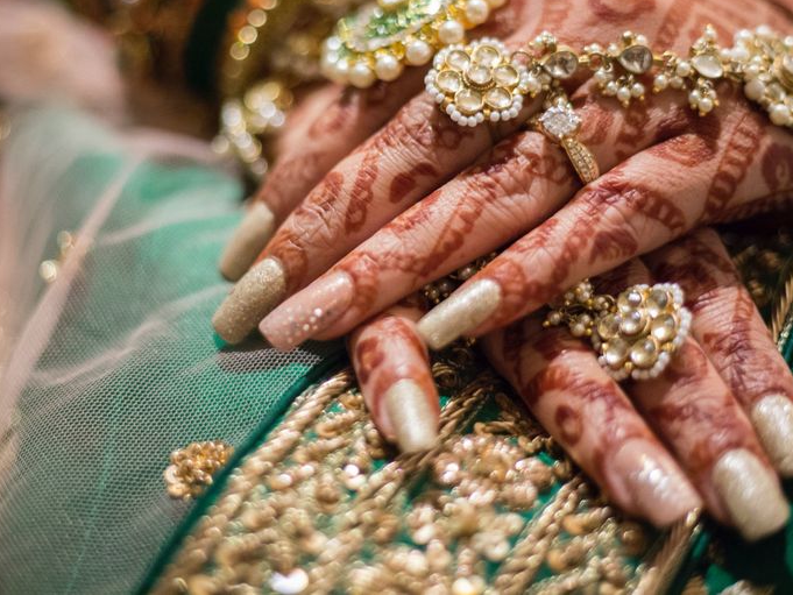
Seen from the camera, point (618, 321) lies at a depth of 18 cm.
Seen from the camera, the kundan ring at pixel (627, 326) lies at a depth of 18 cm.
Seen from the camera, point (677, 20) lies at a depth of 20 cm.
Seen from the camera, point (447, 468) lies at a depth of 18 cm.
Seen from the camera, the diamond ring at pixel (566, 134) lies at a depth of 19 cm.
Seen from the camera, point (245, 397) lies at a depth of 19 cm.
Between the kundan ring at pixel (627, 326) and point (677, 20), the distance is 6 cm.
The diamond ring at pixel (566, 134) and point (447, 468) sit about 6 cm from each other.
